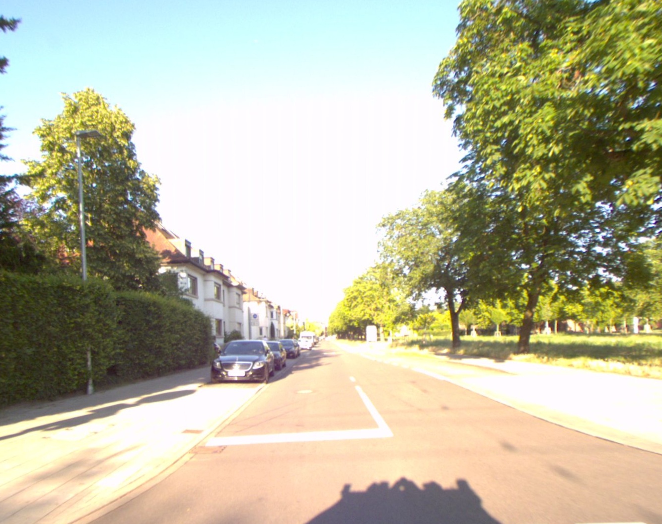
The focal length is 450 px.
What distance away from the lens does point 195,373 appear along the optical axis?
1956 centimetres

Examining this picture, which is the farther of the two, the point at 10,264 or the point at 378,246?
the point at 378,246

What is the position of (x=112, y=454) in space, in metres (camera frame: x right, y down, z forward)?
(-3.27, 2.82, 6.03)

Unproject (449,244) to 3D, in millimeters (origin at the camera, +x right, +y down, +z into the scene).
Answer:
(6831, -847, 28458)

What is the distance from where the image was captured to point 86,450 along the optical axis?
6182mm

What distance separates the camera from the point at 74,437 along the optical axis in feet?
22.7

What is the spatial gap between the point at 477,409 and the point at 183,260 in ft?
84.3

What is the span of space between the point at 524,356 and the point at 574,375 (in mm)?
6440

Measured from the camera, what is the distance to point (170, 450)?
645 cm

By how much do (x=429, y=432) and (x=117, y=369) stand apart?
10208 mm

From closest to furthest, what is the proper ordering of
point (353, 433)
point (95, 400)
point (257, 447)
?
point (257, 447), point (353, 433), point (95, 400)

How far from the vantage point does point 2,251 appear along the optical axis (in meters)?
11.6

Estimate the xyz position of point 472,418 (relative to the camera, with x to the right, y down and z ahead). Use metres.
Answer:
(2.50, 2.81, 8.01)

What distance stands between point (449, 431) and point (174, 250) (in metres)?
28.3

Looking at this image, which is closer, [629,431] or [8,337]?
[629,431]

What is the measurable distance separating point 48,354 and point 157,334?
20.3 ft

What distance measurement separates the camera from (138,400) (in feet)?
35.6

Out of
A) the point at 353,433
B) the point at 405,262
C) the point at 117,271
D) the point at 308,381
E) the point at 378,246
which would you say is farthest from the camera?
the point at 378,246

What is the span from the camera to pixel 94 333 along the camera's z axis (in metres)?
11.7

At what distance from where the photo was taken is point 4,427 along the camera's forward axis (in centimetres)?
739

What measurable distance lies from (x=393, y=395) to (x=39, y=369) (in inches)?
329

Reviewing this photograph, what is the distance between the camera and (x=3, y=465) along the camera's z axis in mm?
5268

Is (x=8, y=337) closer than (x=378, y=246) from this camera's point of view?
Yes
